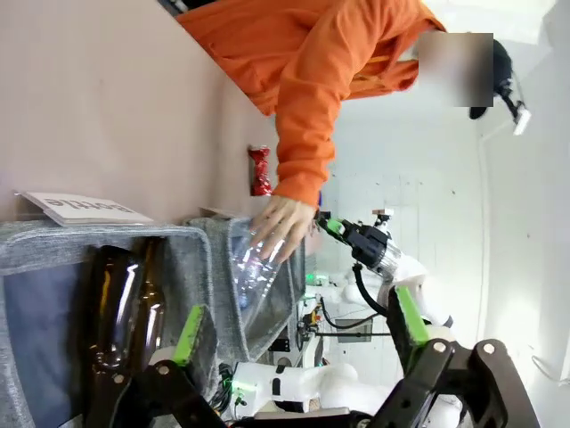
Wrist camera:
Estimate the true distance between the surface at (99, 78) and the surface at (248, 325). Report lengths in centimeters. A rough figure will do. ~52 centimetres
Tell me the distance from the viewpoint to the surface at (401, 208). Report lengths in centimeters. A rough figure will do. ~342 centimetres
What's the depth of the surface at (486, 287) in this frame, in centimeters? A rough figure will do. ~303 centimetres
